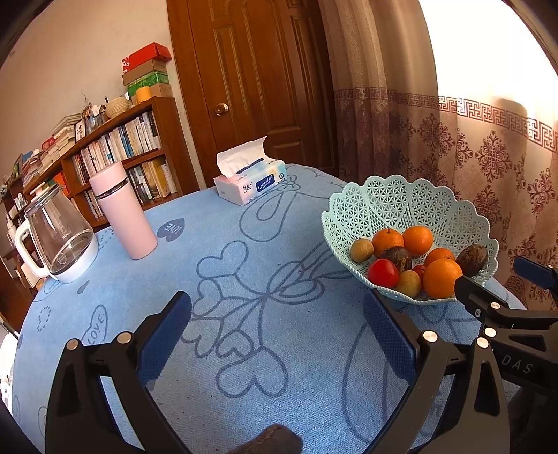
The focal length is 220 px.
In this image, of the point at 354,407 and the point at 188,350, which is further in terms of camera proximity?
the point at 188,350

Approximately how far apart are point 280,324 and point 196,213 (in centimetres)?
29.9

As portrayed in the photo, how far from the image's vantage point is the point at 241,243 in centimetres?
29.7

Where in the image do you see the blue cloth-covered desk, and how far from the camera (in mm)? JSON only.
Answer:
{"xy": [243, 335], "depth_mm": 183}

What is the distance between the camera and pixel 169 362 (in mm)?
162

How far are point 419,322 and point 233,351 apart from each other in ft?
0.572

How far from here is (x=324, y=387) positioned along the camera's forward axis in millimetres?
131

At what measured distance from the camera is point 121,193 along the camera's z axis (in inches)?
10.21

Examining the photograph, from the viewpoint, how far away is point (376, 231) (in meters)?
0.269

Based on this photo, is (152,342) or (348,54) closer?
(152,342)

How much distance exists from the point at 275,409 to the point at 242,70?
124.3 cm

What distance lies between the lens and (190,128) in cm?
103.0

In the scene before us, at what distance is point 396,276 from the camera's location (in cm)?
16.5

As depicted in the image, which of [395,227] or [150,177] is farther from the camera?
[150,177]

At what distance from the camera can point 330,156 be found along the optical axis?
3.835ft

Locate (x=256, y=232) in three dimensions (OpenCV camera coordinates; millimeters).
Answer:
(-30, 4, 315)

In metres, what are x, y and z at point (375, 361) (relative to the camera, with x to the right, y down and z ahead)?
(0.081, 0.108, 0.139)

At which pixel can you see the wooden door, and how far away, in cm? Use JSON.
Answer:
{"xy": [251, 80], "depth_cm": 91.9}

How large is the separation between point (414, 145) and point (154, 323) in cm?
88.6
